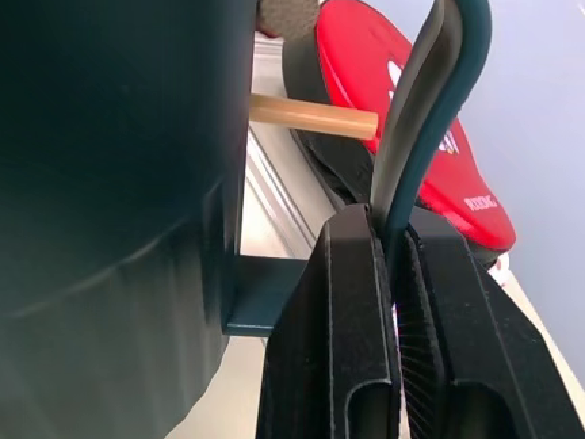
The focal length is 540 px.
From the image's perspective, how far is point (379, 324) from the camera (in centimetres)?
6.3

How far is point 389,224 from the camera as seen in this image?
8.0 centimetres

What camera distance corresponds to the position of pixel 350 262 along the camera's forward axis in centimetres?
7.1

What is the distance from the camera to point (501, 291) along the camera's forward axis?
2.72 inches

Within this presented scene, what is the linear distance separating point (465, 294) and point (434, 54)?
3.1 cm

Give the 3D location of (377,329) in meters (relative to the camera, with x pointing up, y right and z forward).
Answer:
(-0.013, 0.010, 0.062)

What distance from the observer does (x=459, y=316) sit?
0.064 meters

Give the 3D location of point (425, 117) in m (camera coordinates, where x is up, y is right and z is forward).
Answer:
(0.013, 0.017, 0.068)

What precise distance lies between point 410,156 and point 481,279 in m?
0.019

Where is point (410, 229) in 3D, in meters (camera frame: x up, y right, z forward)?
(-0.001, 0.018, 0.080)

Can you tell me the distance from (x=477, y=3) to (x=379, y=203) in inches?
1.30

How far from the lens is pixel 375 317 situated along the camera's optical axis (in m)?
0.064

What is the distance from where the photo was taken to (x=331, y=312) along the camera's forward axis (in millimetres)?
64

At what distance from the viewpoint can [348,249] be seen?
0.241 ft

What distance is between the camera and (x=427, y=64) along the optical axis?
6.8cm
